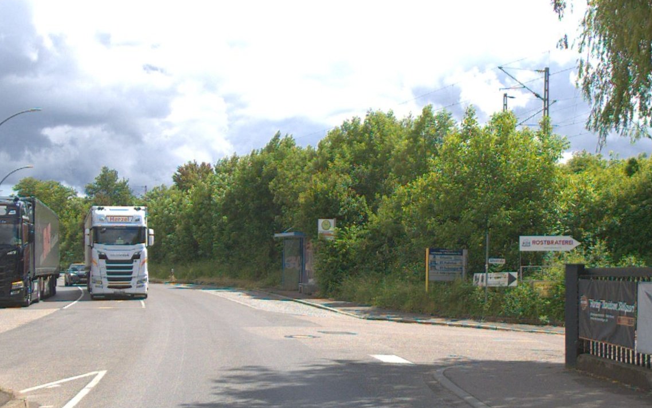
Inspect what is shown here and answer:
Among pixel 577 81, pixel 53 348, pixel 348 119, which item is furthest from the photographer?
pixel 348 119

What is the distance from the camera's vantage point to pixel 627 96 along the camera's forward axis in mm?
17960

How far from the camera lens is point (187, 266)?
7714 cm

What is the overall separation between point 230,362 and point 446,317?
17.0 m

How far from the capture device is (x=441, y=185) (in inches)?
1294

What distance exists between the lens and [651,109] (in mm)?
16331

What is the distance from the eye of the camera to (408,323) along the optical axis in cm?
2653

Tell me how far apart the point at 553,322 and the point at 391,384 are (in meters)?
18.4

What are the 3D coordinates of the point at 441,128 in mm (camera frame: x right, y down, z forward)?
(4725, -2937, 38369)

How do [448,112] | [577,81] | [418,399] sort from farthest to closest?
1. [448,112]
2. [577,81]
3. [418,399]

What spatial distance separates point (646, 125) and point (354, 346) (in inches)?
265

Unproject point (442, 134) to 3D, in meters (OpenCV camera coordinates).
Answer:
(4.66, -2.65, 37.66)

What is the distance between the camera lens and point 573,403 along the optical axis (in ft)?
31.9

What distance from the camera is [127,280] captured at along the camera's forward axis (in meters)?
40.0

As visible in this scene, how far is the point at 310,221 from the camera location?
43.2 meters

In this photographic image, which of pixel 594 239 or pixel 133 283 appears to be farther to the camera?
pixel 133 283

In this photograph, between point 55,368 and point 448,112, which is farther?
point 448,112

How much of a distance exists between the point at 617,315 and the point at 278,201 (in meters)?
41.6

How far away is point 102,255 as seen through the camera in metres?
39.9

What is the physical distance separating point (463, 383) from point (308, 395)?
81.7 inches

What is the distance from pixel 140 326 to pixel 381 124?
1003 inches

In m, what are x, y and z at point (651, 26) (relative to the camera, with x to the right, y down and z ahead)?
(4.57, -2.36, 13.44)

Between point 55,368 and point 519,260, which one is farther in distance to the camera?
point 519,260
